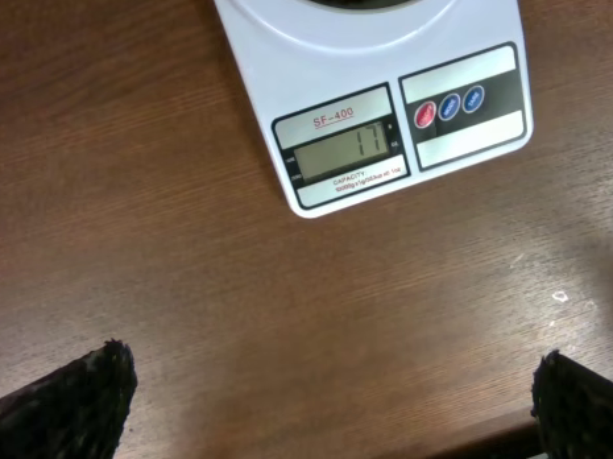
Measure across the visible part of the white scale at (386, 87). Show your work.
Actual size: about 15.2 cm
Edge pixels: (252, 104), (518, 15)
Size in pixels = sqrt((518 - 252)^2 + (104 - 15)^2) = 280 px
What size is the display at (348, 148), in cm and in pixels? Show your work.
Actual size: about 5.1 cm
Edge pixels: (300, 166), (384, 136)
Size in pixels = sqrt((384 - 300)^2 + (166 - 136)^2) = 89 px
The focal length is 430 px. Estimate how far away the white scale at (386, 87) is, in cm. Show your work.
Distance = focal length * actual size / size in pixels = 430 * 15.2 / 280 = 23.3 cm
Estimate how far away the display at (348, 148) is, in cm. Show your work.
Distance = focal length * actual size / size in pixels = 430 * 5.1 / 89 = 24.6 cm
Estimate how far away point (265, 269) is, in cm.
27.8
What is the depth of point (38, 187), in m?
0.252
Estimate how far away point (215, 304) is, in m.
0.281
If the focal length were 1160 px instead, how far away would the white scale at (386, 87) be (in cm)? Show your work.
Distance = focal length * actual size / size in pixels = 1160 * 15.2 / 280 = 63.0 cm
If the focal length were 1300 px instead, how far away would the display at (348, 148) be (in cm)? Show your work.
Distance = focal length * actual size / size in pixels = 1300 * 5.1 / 89 = 74.5 cm
